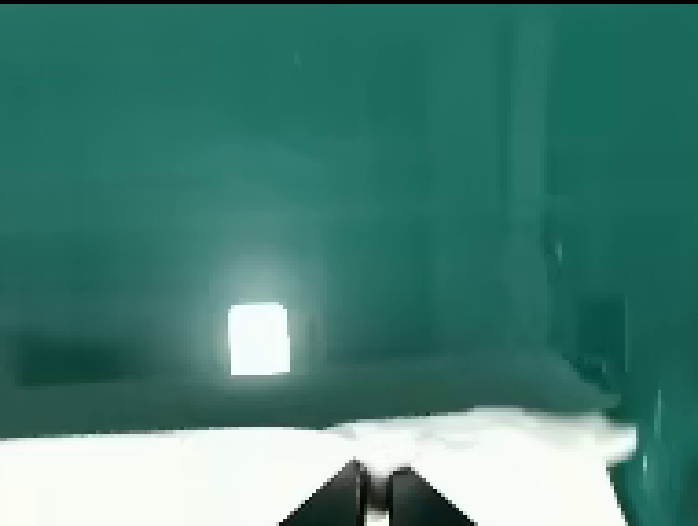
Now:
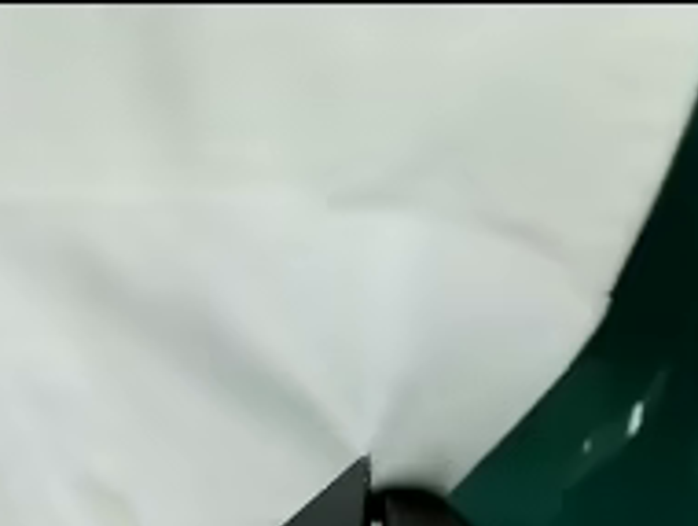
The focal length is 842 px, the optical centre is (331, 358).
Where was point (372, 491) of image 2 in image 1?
on the gripper
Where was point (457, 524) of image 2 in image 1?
on the gripper
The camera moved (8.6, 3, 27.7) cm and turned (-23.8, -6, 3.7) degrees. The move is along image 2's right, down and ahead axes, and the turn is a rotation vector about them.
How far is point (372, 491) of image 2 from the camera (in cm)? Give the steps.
Match in image 1: it moves with the camera, so can't triangulate
Estimated depth ≈ 14.9 cm
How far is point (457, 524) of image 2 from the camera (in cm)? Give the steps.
Match in image 1: it moves with the camera, so can't triangulate
Estimated depth ≈ 13.2 cm
